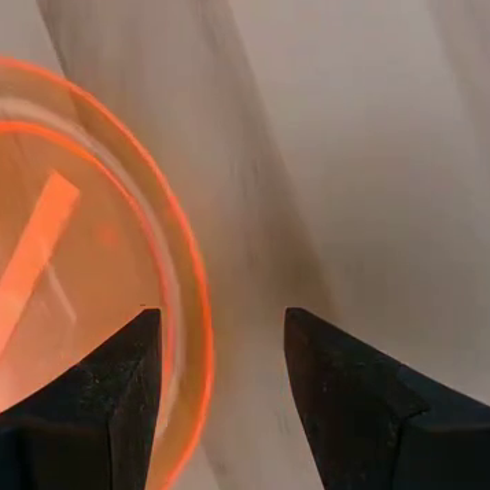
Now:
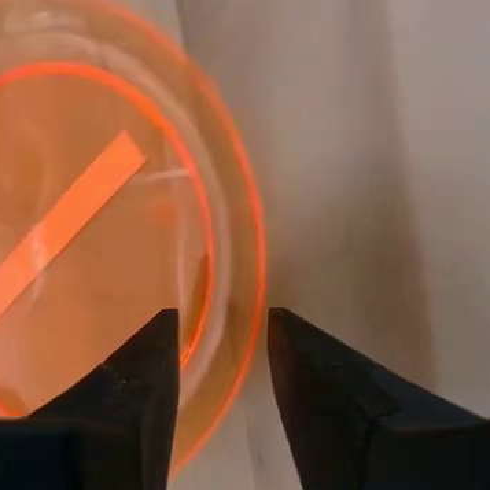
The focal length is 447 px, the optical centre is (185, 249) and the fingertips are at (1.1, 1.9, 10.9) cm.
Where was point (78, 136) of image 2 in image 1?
[16, 184]
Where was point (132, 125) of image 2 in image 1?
[57, 162]
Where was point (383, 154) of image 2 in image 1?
[261, 150]
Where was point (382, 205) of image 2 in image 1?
[276, 210]
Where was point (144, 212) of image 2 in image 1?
[93, 239]
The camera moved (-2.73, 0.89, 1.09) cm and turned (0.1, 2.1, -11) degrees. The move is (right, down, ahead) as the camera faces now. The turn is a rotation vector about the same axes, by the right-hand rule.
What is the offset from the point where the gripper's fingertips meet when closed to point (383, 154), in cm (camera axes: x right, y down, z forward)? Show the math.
In image 1: (261, 150)
Lens distortion: small
Corrected for the turn = (261, 150) rotated by (-0.1, -2.1, 11) degrees = (262, 166)
Disparity in x = 262 − 383 = -121 px
Pixels from centre = 262 − 185 = 77 px
Depth = (focal length × move right − pixels from centre × move ahead) / disparity = (447 × (-2.73) − 77 × 1.09) / (-121) = (-1220.31 − 83.93) / (-121) = -1304.24 / (-121) = 10.8 cm
Right of the camera = (x − centre x) × depth / focal length = (383 − 185) × 10.8 / 447 = 4.8 cm
Down from the camera = (y − centre y) × depth / focal length = (154 − 249) × 10.8 / 447 = -2.3 cm
Offset = (right, down, depth) − fingertips = (4.8, -2.3, 10.8) − (1.1, 1.9, 10.9) = (3.7, -4.2, -0.1) cm
Would closing now pinch that exact spot? no
